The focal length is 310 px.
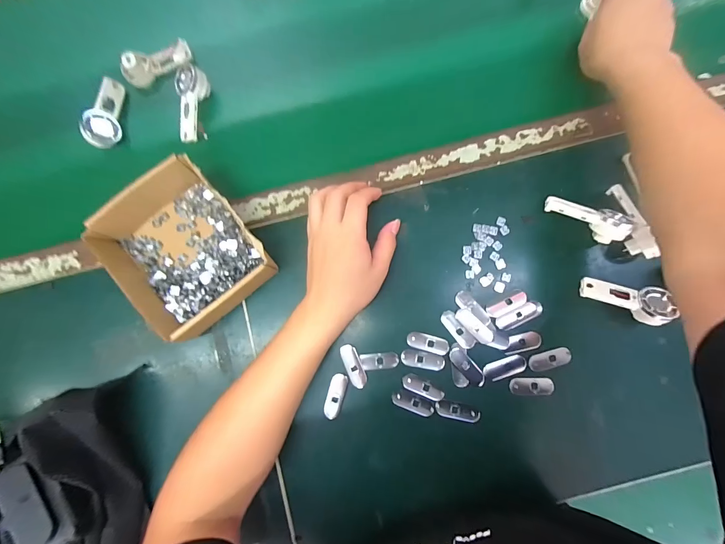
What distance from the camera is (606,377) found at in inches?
14.63

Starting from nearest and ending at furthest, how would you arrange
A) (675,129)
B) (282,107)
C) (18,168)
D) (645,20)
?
1. (675,129)
2. (645,20)
3. (282,107)
4. (18,168)

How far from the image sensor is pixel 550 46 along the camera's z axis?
481mm

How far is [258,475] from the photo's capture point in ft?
1.054

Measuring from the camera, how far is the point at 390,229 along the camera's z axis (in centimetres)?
36.9

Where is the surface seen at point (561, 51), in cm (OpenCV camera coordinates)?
(30.4, -33.7, 47.8)

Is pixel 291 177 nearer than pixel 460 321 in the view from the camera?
No

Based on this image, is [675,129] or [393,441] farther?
[393,441]

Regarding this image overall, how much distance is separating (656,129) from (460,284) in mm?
233

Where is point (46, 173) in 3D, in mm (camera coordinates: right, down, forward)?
(-1061, -329, 1043)

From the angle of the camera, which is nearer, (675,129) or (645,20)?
(675,129)

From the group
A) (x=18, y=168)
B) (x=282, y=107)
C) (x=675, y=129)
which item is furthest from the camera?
(x=18, y=168)

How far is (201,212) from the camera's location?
1.299 ft

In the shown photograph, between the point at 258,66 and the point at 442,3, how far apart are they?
0.309 metres

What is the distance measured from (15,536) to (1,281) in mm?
287

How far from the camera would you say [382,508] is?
0.356 meters

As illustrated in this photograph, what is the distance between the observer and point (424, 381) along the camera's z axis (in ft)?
1.215

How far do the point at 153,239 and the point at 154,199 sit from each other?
0.052 m

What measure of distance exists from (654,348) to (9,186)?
5.090 ft

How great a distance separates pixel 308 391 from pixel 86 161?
137.7 centimetres

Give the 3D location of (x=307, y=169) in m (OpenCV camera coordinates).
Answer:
(-0.095, -0.176, 0.537)

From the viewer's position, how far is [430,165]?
0.402 m

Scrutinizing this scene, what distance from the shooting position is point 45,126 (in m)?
1.052
